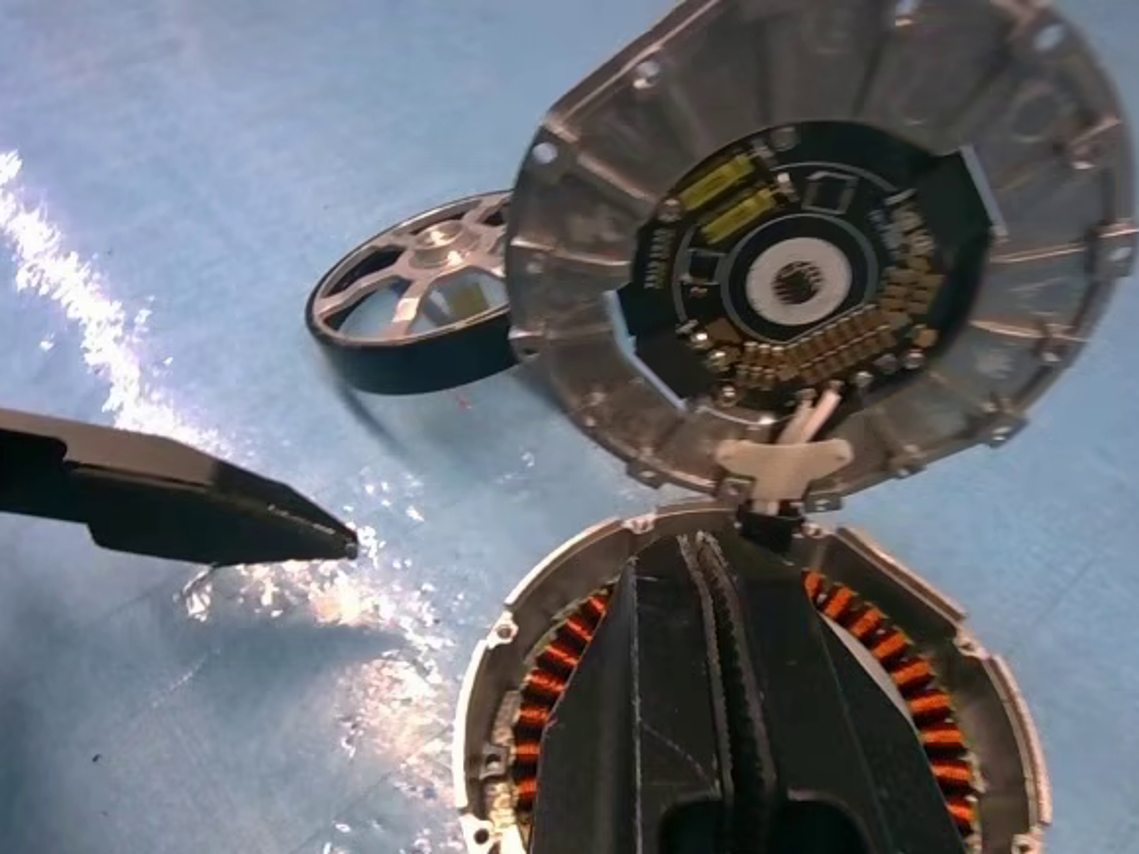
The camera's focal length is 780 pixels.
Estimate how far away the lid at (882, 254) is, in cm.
11.5
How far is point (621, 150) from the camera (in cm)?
10.9
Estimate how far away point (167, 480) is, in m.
0.146
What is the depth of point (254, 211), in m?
0.282
